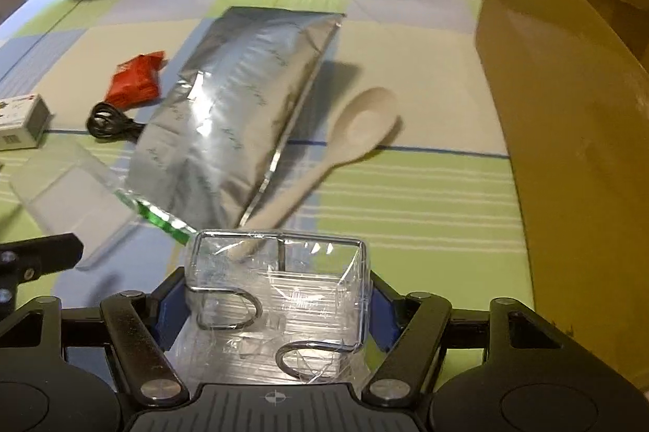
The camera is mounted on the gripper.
After spinning the image half a turn, is the red packet @ (134, 84) on the right-hand side?
=> yes
If the wrist turned the camera away from the red packet @ (134, 84), would it be turning right or left?
=> right
